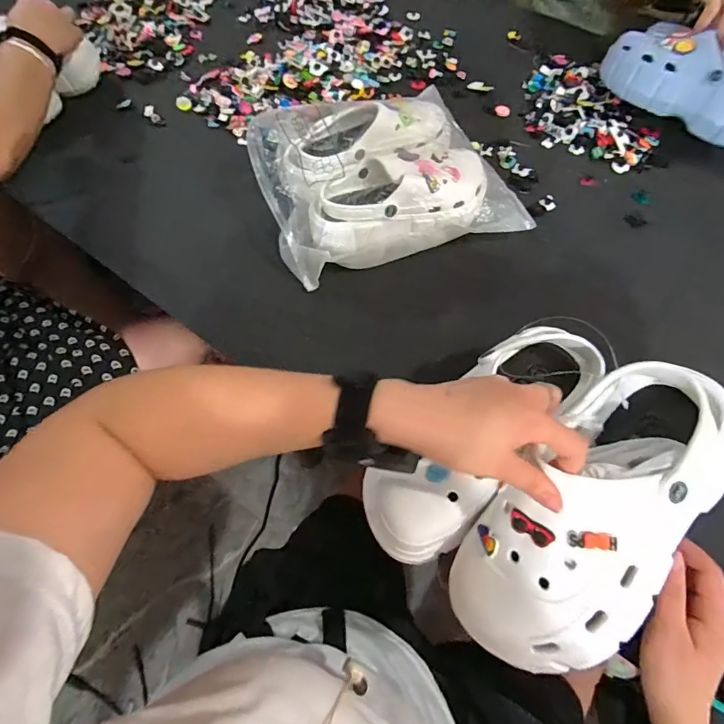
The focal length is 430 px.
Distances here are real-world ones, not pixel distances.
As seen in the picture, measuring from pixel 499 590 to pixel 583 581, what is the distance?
61mm

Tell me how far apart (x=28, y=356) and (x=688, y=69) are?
1090 millimetres

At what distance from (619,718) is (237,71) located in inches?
40.32

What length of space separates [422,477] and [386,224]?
317 millimetres

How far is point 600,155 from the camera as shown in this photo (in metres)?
0.646

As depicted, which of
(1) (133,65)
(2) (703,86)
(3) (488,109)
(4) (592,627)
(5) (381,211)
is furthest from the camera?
(1) (133,65)

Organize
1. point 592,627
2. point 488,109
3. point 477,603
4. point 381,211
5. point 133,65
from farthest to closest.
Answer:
1. point 133,65
2. point 488,109
3. point 381,211
4. point 477,603
5. point 592,627

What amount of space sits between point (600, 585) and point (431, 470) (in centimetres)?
13.9

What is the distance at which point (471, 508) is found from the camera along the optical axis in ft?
1.153

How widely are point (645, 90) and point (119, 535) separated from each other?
0.848 meters

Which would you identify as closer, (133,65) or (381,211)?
(381,211)

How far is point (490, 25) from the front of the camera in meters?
0.854

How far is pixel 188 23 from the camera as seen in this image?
0.864 metres

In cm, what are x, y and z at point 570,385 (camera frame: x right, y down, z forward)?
(20.6, 2.2, 40.8)

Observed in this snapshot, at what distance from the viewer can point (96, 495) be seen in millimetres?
265

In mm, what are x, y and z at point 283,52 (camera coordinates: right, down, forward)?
(-148, -602, 796)

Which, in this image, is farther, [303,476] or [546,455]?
[303,476]

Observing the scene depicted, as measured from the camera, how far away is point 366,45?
0.800 metres

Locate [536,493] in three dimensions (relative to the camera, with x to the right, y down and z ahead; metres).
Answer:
(0.120, 0.088, 0.291)

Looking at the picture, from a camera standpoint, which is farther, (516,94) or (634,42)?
(516,94)

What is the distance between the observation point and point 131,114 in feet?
2.398

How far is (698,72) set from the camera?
562 millimetres

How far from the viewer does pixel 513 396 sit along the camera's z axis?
0.289m
